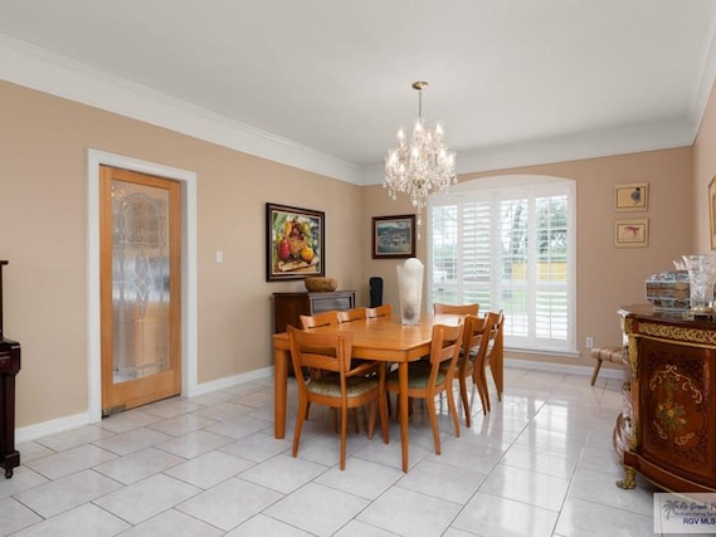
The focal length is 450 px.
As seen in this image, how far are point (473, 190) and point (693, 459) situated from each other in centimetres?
418

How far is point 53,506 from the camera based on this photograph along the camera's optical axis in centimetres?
223

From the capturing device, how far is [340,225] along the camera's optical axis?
20.6ft

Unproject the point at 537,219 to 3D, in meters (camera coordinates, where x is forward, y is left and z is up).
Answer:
(5.47, -2.14, 0.58)

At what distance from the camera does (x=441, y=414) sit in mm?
3715

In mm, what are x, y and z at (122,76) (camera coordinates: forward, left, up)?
(3478, 1831, 1496)

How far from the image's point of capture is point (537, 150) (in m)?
5.44

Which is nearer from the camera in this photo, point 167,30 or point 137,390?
point 167,30

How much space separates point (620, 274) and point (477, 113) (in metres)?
2.39

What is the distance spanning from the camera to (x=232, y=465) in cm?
274

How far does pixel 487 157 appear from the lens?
5.74 metres

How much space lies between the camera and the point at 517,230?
558cm

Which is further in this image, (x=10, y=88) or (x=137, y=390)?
(x=137, y=390)

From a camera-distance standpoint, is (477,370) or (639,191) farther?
(639,191)

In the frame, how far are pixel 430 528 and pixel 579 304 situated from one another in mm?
3905

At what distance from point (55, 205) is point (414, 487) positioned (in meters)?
3.07

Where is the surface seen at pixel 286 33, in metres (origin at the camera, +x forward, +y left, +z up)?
(2.87, 0.46, 1.50)

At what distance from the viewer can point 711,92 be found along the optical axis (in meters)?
3.40

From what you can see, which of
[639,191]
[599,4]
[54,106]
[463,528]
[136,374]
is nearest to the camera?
[463,528]

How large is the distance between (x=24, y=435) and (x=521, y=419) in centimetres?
361

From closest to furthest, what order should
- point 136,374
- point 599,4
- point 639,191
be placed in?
point 599,4
point 136,374
point 639,191

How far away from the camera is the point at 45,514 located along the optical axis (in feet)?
7.05

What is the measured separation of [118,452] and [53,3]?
2.73 meters
